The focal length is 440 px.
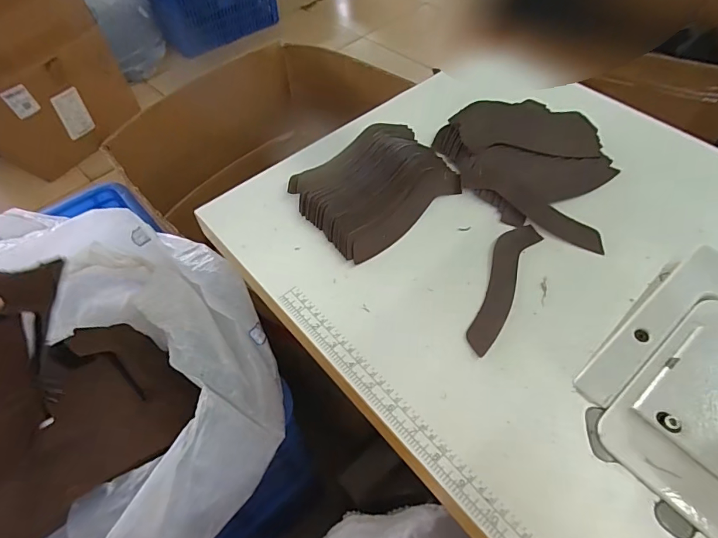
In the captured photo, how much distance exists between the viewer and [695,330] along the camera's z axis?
1.236 feet

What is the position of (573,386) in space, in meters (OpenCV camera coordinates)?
(0.183, 0.100, 0.375)

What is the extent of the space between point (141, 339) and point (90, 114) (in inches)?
57.76

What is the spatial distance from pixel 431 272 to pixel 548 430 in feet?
0.570

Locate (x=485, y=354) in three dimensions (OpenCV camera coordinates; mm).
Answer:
(113, 76, 391)

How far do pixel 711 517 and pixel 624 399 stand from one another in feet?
0.299

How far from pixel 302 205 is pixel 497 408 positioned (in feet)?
0.937

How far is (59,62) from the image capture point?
56.83 inches

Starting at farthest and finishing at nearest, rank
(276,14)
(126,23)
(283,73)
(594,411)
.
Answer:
(276,14) → (126,23) → (283,73) → (594,411)

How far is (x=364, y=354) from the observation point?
39.7 cm

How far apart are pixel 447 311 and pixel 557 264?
5.05 inches

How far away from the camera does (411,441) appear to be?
353 millimetres

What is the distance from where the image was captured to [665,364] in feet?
1.205

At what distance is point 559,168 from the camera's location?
0.506m

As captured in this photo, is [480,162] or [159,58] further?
[159,58]

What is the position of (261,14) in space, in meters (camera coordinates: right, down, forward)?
(-0.494, -1.291, 2.205)

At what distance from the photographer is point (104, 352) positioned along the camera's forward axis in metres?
0.517

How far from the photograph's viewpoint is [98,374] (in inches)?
19.75

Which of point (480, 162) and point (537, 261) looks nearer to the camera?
point (537, 261)

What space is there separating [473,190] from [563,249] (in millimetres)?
117

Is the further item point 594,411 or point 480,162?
point 480,162

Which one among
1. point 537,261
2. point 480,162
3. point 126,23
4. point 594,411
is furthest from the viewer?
point 126,23

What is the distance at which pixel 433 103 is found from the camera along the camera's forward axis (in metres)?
0.591
